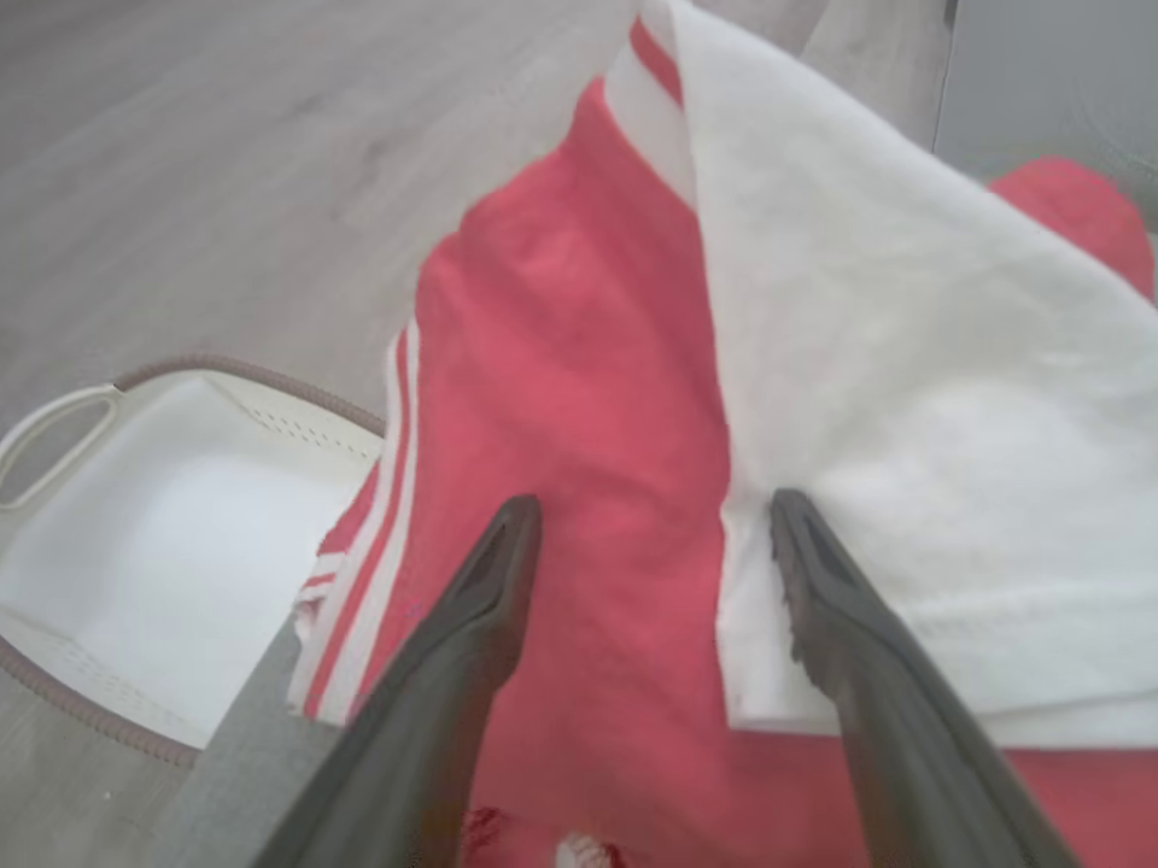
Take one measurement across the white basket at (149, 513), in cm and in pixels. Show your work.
True size ≈ 24.3 cm
Opposite edges: (44, 699), (235, 363)
Size in the image = √((235 − 44)² + (699 − 363)²) = 386 px
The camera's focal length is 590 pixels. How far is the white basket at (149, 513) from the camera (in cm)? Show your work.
Depth = focal length × true size ÷ size in the image = 590 × 24.3 ÷ 386 = 37.1 cm
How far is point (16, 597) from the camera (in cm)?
35.7
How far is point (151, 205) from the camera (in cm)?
72.6
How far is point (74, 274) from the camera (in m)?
0.664
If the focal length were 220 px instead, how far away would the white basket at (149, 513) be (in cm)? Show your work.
Depth = focal length × true size ÷ size in the image = 220 × 24.3 ÷ 386 = 13.8 cm
